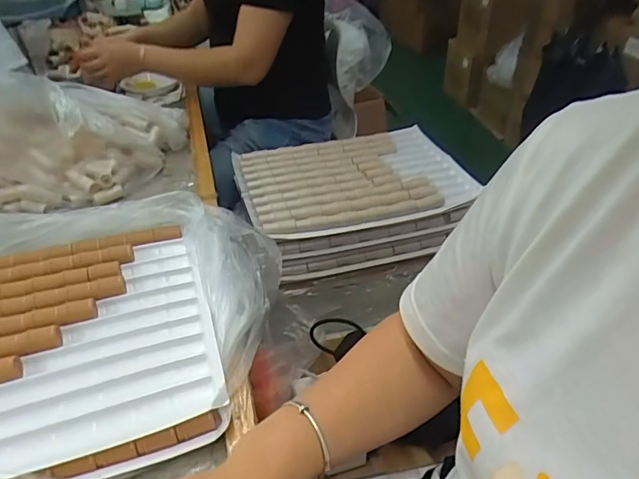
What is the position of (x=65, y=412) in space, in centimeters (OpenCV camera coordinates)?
(-22.9, 15.5, 42.5)

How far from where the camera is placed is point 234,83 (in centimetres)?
106.6

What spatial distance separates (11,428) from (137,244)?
258 mm

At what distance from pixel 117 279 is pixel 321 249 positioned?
15.60 inches

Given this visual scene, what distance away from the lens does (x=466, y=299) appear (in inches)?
11.84

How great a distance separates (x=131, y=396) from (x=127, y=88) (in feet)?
2.891

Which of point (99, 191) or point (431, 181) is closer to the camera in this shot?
point (99, 191)

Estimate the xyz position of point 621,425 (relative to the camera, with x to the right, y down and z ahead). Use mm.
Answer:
(125, 77, 195)

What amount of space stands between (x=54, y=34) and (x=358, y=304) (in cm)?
87.6

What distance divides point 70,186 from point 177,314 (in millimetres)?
350

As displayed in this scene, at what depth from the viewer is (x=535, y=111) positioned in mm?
1836

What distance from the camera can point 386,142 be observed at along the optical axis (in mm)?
1069

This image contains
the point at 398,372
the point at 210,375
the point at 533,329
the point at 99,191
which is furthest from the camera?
the point at 99,191

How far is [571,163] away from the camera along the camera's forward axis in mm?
238

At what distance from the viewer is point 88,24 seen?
133.5cm

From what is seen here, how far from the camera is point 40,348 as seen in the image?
480mm

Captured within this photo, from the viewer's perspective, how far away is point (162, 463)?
16.11 inches

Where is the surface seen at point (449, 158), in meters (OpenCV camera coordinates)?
(0.275, -0.171, 0.998)

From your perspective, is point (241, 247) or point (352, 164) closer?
point (241, 247)

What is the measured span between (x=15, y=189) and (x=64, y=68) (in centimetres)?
62.7

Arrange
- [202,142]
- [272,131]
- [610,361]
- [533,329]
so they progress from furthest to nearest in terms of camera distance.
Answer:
[272,131]
[202,142]
[533,329]
[610,361]

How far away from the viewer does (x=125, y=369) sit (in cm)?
46.0

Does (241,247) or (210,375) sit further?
(241,247)
